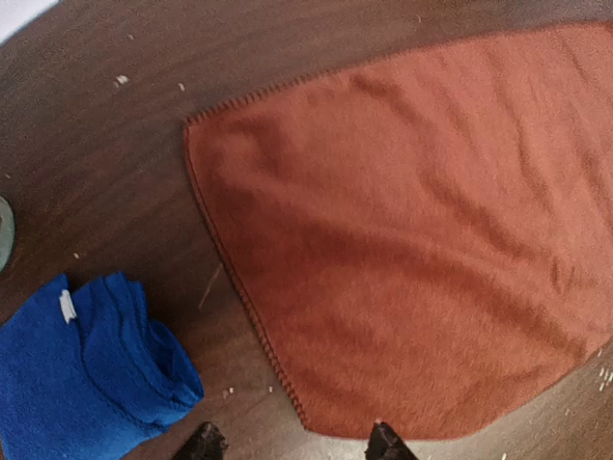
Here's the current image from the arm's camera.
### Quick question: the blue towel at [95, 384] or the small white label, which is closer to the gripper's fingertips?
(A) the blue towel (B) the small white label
(A) the blue towel

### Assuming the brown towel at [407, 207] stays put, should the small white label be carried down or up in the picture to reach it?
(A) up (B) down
(A) up

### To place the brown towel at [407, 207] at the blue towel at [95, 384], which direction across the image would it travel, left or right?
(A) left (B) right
(A) left

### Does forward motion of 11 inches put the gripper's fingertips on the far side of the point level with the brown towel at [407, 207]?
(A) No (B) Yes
(B) Yes

